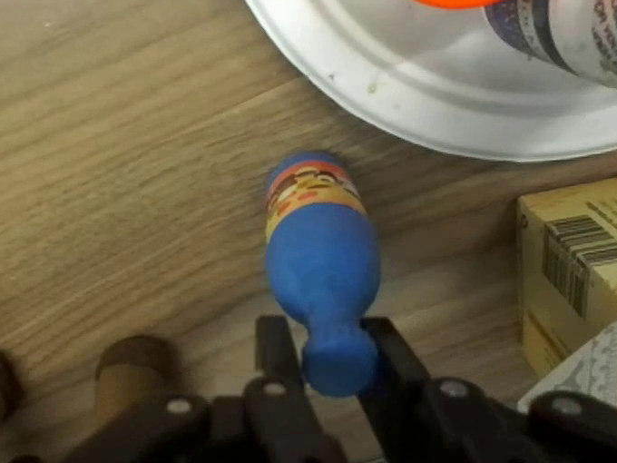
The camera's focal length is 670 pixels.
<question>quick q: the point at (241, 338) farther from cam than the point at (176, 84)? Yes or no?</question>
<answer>Yes.</answer>
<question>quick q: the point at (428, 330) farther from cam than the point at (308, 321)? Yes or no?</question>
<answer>Yes.</answer>
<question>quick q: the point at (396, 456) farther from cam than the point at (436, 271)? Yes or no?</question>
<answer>No.</answer>
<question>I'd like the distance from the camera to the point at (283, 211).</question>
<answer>20.0cm.</answer>
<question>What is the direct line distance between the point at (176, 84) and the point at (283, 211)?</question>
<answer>My estimate is 6.4cm.</answer>
